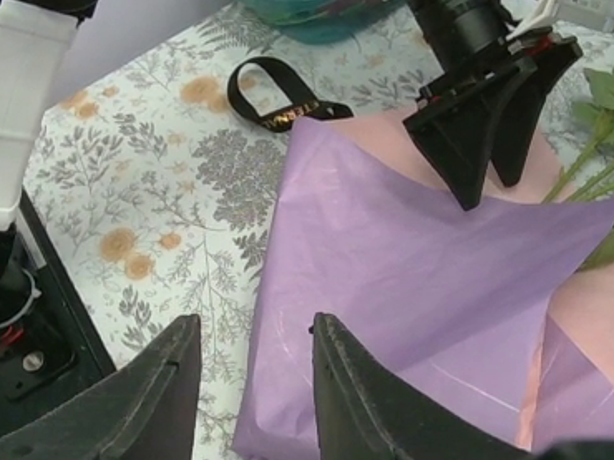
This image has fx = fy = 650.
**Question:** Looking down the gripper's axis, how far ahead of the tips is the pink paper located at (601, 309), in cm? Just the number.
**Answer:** 20

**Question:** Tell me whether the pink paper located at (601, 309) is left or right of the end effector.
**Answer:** right

